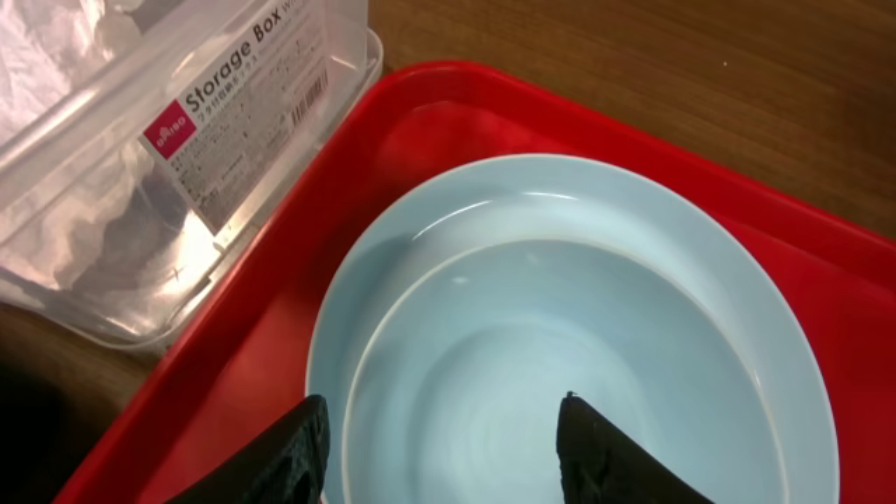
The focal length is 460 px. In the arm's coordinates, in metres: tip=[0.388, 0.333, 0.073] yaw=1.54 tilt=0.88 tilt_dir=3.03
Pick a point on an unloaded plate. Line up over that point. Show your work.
Unloaded plate: pixel (422, 252)
Where the gripper would land: (420, 439)
Error right in the image: about -0.002 m
Error up in the image: about 0.071 m
Image right, in the arm's axes = (cos(yaw), sin(yaw)) = (cos(1.54), sin(1.54)) = (0.031, 1.000)
Image up, in the arm's axes = (-sin(yaw), cos(yaw)) = (-1.000, 0.031)
Move = error right * image right + error up * image up = -0.002 * (0.031, 1.000) + 0.071 * (-1.000, 0.031) = (-0.071, 0.000) m
Goal = tip + move = (0.388, 0.333) + (-0.071, 0.000) = (0.317, 0.333) m
Distance to move = sqrt((-0.071)^2 + 0.000^2) = 0.071 m
Lined up before the move (within 0.02 m)? 0.071 >= 0.02, so no
